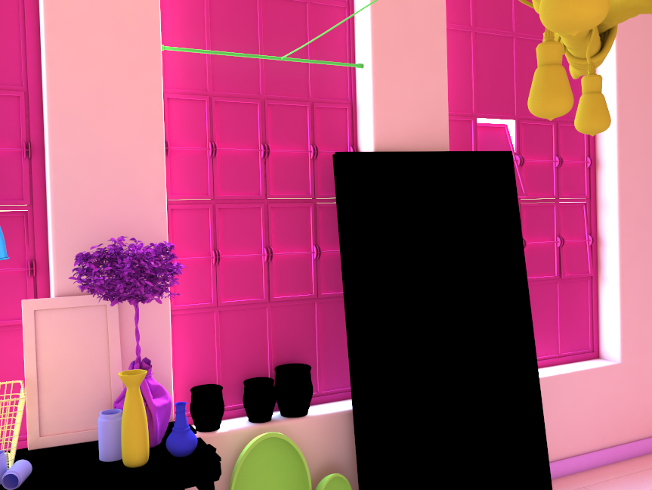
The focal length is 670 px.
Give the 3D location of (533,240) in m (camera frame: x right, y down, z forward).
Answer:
(1.48, -0.04, 4.78)

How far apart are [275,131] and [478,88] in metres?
1.54

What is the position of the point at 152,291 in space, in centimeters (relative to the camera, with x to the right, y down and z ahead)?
(-78, 21, 303)

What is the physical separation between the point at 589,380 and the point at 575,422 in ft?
1.02

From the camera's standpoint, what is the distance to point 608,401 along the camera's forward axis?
4843 millimetres

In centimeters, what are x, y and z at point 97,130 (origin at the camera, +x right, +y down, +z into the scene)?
(-111, -55, 324)

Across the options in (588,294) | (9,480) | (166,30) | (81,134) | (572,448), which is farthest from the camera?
(588,294)

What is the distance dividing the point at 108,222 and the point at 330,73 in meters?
1.62

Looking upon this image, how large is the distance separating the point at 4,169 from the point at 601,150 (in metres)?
4.01

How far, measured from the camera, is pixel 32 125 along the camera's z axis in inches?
130

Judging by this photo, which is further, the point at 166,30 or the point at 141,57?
the point at 166,30

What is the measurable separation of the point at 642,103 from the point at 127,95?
3727 millimetres

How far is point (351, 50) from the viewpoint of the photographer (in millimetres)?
4081

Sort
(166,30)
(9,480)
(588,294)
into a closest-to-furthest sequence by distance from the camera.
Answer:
(9,480)
(166,30)
(588,294)

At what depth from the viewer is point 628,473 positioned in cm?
464

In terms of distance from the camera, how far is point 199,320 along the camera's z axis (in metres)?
3.71

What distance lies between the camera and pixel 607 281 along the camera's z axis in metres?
4.98

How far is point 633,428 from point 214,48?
3991 millimetres

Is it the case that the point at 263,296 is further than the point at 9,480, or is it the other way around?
the point at 263,296

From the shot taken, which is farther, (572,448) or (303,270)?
(572,448)

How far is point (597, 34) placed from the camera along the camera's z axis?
6.65 feet

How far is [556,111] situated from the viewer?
4.98 ft

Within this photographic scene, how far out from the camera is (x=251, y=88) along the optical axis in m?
3.82
